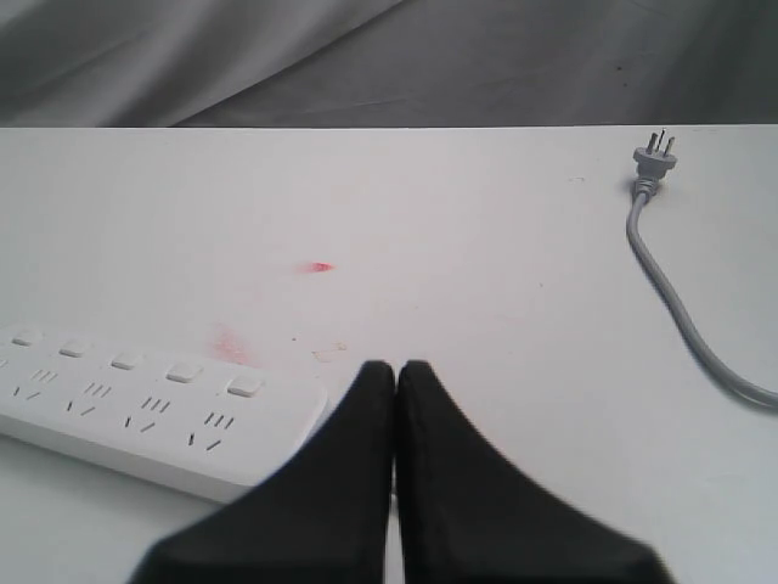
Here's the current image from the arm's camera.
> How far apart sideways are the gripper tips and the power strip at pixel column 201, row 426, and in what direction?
Around 9.7 centimeters left.
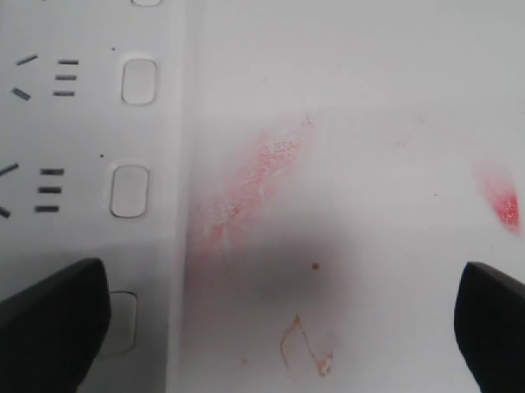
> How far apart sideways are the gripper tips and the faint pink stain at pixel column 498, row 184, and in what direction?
Around 9.5 centimeters right.
